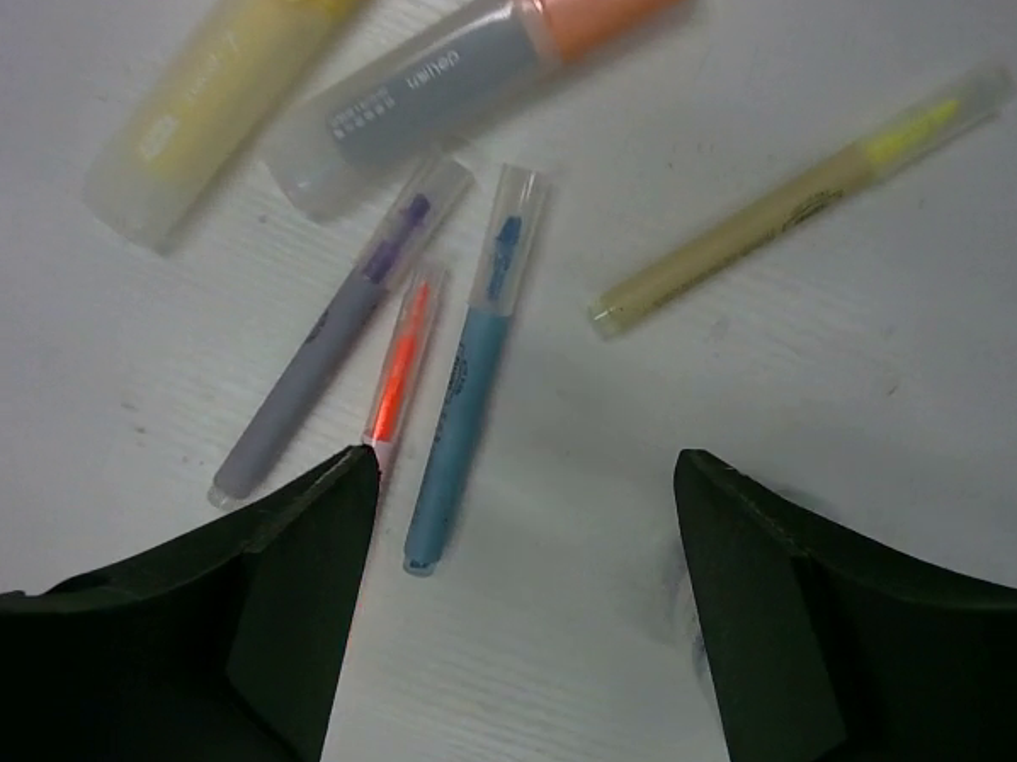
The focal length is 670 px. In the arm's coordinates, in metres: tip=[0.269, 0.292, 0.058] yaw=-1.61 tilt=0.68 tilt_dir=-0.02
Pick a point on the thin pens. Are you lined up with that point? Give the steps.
Thin pens: pixel (460, 417)
Spot straight below the gripper: (528, 416)
Offset right in the picture ≈ -0.019 m
Offset up in the picture ≈ 0.001 m
Picture right, in the arm's axes = (cos(yaw), sin(yaw)) = (cos(-1.61), sin(-1.61)) = (-0.039, -0.999)
Picture up, in the arm's axes = (-sin(yaw), cos(yaw)) = (0.999, -0.039)
Move = offset right × picture right + offset up × picture up = -0.019 × (-0.039, -0.999) + 0.001 × (0.999, -0.039) = (0.002, 0.019) m
Target = tip + move = (0.269, 0.292) + (0.002, 0.019) = (0.271, 0.311) m
Length of the move = √(0.002² + 0.019²) = 0.019 m
Lined up (within 0.02 m)? 0.019 < 0.02, so yes
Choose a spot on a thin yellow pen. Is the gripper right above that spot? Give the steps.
Thin yellow pen: pixel (801, 203)
Spot straight below the gripper: (528, 416)
Offset right in the picture ≈ 0.072 m
Offset up in the picture ≈ 0.058 m
Picture right, in the arm's axes = (cos(yaw), sin(yaw)) = (cos(-1.61), sin(-1.61)) = (-0.039, -0.999)
Picture up, in the arm's axes = (-sin(yaw), cos(yaw)) = (0.999, -0.039)
Move = offset right × picture right + offset up × picture up = 0.072 × (-0.039, -0.999) + 0.058 × (0.999, -0.039) = (0.055, -0.074) m
Target = tip + move = (0.269, 0.292) + (0.055, -0.074) = (0.324, 0.218) m
Length of the move = √(0.055² + (-0.074)²) = 0.092 m
Lined up (within 0.02 m)? 0.092 ≥ 0.02, so no
